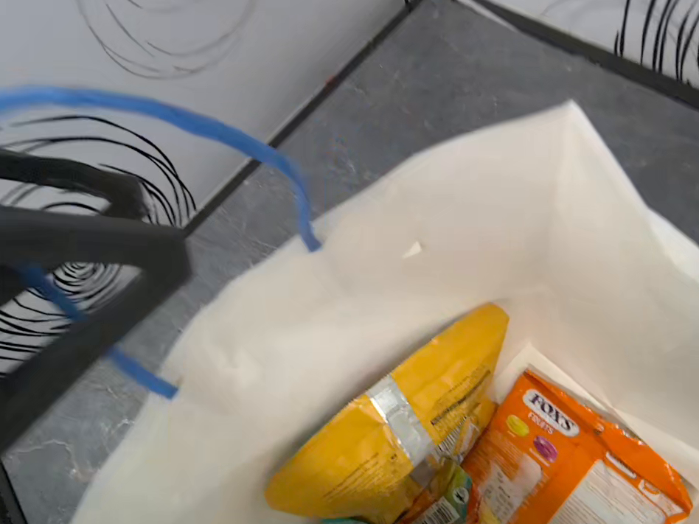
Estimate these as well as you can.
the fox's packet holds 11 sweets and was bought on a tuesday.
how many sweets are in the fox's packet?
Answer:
the fox's packet holds 11 sweets.
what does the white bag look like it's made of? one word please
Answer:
paper
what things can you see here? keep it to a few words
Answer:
white bag, blue handles, snack packets, dark gripper, grey floor
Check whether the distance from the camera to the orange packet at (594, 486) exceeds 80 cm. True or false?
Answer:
False
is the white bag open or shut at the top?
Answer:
open at the top
